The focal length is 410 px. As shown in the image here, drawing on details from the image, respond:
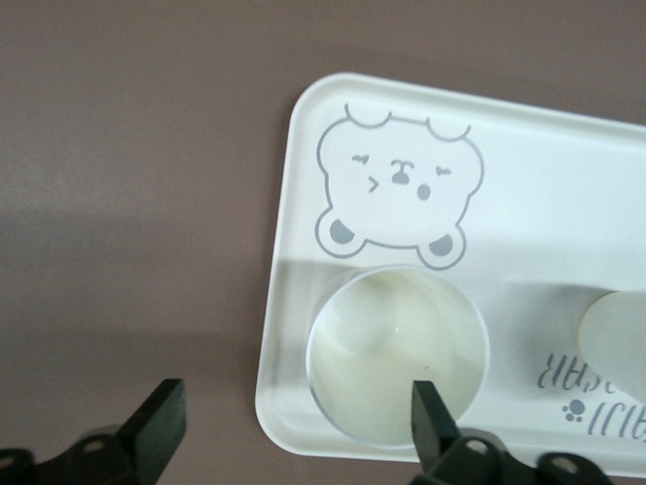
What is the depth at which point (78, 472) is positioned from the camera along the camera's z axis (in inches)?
3.85

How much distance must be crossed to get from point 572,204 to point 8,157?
334 millimetres

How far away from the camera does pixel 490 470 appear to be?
0.098 metres

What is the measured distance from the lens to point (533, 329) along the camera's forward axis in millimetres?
258

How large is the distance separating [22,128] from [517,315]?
1.021 ft

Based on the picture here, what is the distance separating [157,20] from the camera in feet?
0.757

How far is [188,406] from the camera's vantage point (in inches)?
9.42

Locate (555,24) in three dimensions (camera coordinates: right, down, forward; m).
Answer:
(0.145, -0.135, 0.254)

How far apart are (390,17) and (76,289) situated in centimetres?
24.2

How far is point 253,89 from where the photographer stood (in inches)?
9.34

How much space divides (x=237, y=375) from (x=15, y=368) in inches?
4.92

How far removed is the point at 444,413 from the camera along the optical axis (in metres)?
0.125

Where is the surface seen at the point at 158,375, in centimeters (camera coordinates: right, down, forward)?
(-9.6, 7.8, 23.7)

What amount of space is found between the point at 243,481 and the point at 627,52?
360mm

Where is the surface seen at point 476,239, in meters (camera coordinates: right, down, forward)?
(0.095, -0.002, 0.251)

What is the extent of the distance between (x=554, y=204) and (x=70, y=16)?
30.4 centimetres

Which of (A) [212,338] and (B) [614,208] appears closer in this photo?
(A) [212,338]

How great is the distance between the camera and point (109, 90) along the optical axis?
9.03 inches

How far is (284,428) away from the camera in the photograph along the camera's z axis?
0.771 feet

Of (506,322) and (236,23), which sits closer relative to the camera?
(236,23)
